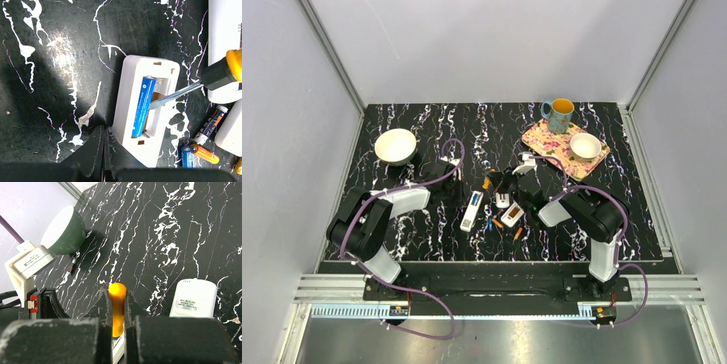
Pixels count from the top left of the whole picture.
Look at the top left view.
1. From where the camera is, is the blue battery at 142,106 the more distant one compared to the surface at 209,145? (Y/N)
N
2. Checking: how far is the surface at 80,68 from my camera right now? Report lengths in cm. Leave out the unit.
13.0
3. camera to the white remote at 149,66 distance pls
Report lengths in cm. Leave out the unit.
12.7
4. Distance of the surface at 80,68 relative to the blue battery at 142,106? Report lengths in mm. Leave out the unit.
48
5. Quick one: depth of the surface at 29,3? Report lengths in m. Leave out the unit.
0.107
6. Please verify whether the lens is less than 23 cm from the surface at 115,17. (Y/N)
Y
